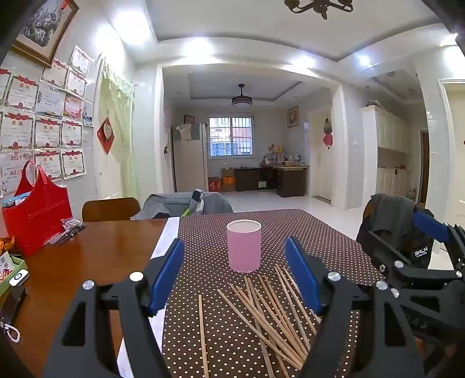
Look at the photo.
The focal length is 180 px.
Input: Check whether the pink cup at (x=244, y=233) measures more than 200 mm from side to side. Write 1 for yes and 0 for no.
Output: 0
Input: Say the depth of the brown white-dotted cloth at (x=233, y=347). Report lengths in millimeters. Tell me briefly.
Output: The brown white-dotted cloth at (x=233, y=347) sits about 194 mm away.
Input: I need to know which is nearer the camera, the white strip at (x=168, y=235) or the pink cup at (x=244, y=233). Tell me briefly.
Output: The pink cup, it seems.
